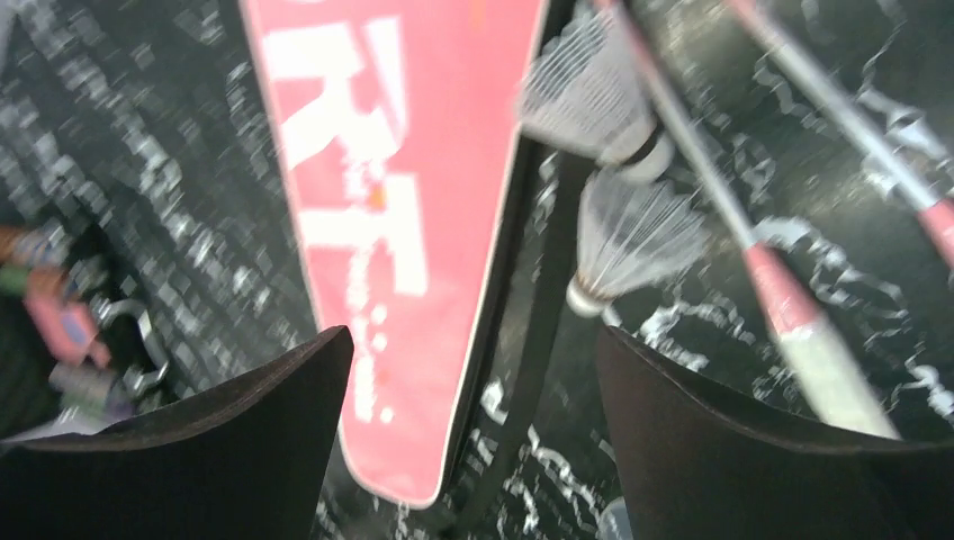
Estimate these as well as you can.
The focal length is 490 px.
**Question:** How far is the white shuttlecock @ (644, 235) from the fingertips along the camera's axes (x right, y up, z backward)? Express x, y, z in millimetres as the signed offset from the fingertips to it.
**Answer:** [82, 39, -86]

